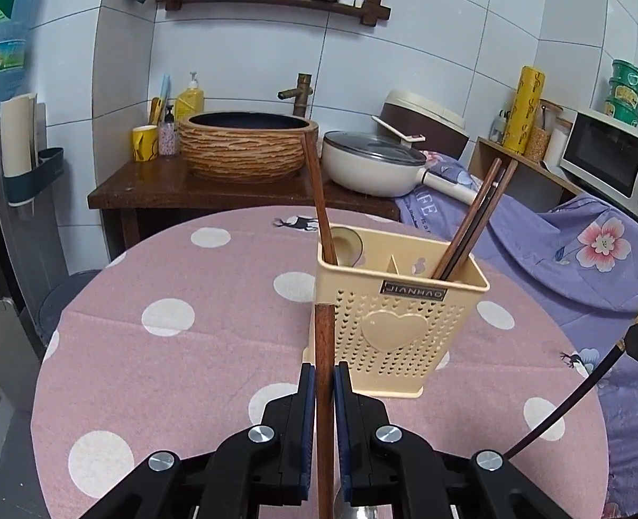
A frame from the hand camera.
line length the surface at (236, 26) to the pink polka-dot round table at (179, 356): 106 centimeters
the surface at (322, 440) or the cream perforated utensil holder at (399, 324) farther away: the cream perforated utensil holder at (399, 324)
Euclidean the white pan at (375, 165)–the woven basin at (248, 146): 30 centimeters
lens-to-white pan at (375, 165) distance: 75 centimeters
